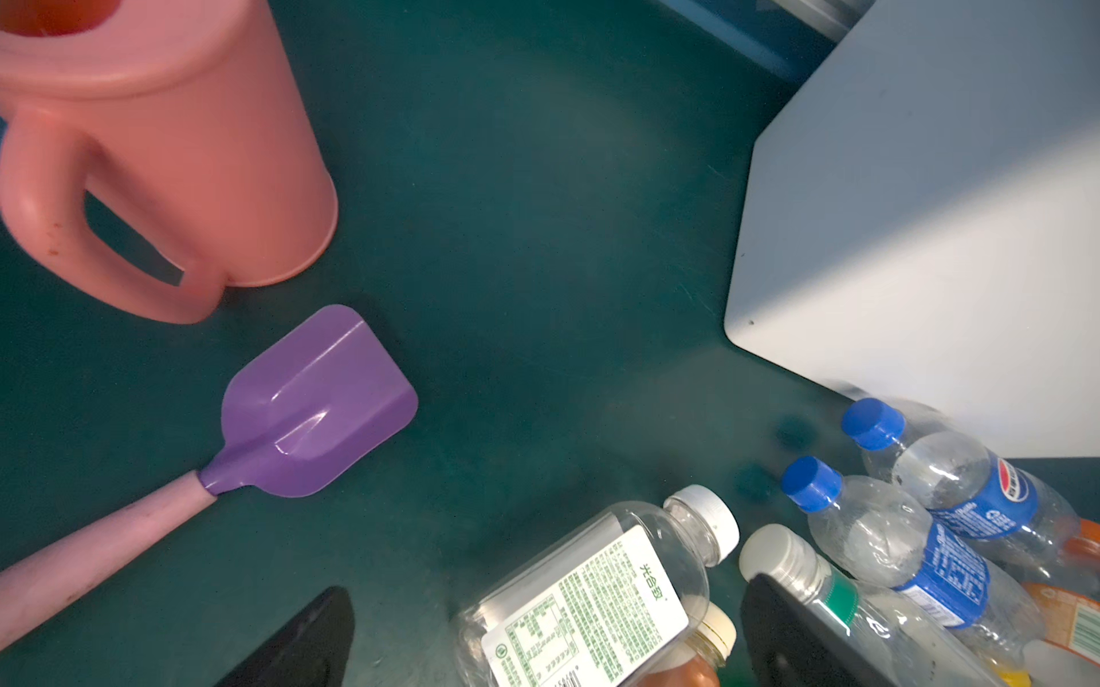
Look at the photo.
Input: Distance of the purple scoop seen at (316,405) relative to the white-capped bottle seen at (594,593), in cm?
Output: 16.2 cm
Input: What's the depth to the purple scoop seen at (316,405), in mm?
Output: 193 mm
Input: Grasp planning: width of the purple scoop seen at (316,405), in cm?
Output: 6.8 cm
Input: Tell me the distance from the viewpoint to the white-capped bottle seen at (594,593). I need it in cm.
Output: 18.5 cm
